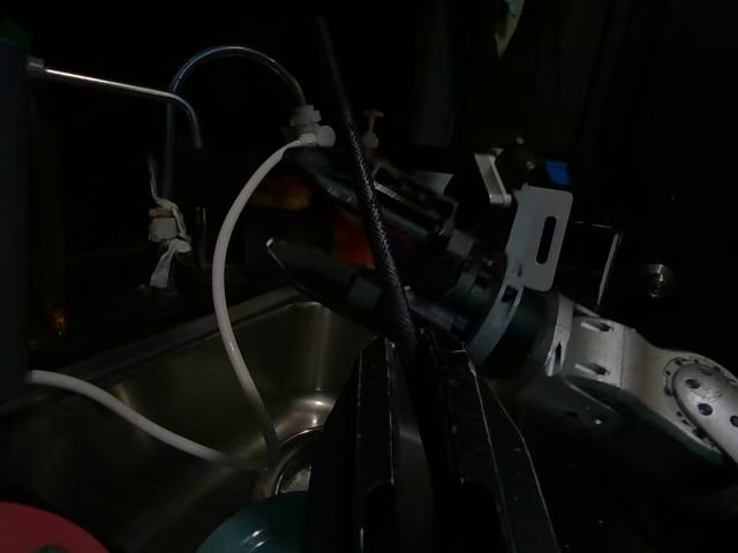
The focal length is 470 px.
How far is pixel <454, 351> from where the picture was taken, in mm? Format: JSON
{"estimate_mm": 94}
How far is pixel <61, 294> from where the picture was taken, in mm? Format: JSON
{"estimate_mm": 408}
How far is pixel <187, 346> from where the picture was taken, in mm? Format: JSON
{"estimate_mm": 512}
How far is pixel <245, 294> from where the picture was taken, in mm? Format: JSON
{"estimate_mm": 638}
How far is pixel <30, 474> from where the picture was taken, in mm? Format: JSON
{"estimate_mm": 345}
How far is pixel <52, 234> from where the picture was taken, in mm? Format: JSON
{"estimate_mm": 383}
